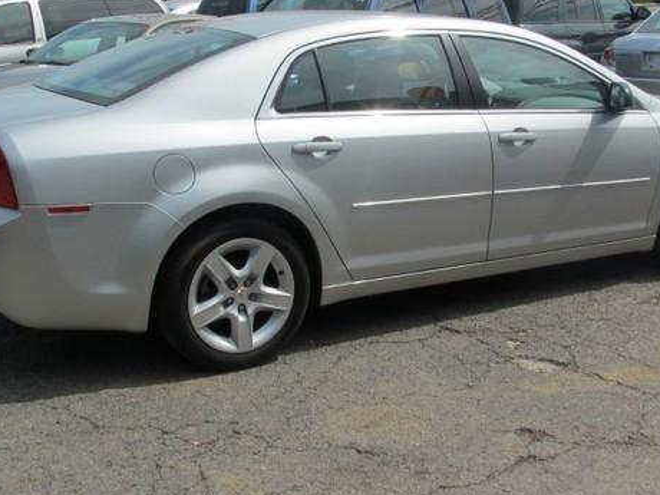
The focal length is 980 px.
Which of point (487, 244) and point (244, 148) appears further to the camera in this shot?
point (487, 244)

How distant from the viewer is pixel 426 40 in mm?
4941

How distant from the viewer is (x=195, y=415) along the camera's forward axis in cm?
403

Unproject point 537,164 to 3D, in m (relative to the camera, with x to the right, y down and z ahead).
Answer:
(1.09, -0.44, 5.12)

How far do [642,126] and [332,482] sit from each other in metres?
3.08

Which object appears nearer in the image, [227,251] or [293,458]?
[293,458]

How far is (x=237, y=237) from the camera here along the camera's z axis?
4.31 meters

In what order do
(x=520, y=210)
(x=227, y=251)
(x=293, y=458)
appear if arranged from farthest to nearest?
(x=520, y=210), (x=227, y=251), (x=293, y=458)

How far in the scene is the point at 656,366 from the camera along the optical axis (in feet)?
14.9

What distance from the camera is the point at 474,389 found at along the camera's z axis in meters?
4.31

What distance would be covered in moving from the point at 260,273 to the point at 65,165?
3.21 feet

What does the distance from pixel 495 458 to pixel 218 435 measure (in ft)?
3.50

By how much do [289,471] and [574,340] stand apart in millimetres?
1925

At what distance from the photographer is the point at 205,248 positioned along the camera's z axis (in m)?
4.24

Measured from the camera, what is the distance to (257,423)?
3.96 metres

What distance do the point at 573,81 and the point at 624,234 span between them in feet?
3.06

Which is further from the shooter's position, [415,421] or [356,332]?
[356,332]

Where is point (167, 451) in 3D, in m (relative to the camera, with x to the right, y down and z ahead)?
(-0.61, 0.76, 3.72)

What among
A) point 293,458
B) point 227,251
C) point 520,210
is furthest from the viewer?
point 520,210

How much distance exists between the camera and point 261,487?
11.4ft

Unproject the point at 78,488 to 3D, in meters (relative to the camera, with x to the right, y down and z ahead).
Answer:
(-0.88, 0.84, 3.46)

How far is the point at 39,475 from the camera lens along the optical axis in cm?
356

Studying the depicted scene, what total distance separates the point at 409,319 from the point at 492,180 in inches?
34.1
